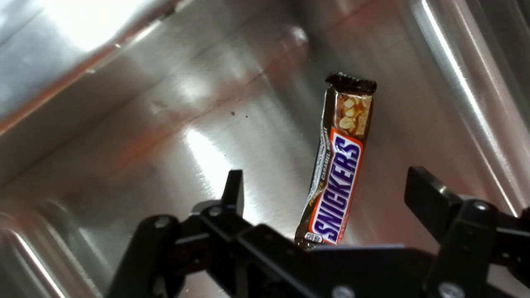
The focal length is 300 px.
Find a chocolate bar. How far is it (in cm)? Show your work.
Pixel: (337, 169)
Edges: (315, 159), (360, 167)
Size in pixels = sqrt((360 - 315)^2 + (167 - 159)^2) = 46 px
Physical size ≈ 3.3 cm
Depth = focal length * physical size / size in pixels = 300 * 3.3 / 46 = 21.5 cm
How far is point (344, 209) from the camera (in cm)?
20.9
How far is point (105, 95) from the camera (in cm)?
16.4
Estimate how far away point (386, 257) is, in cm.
8.9
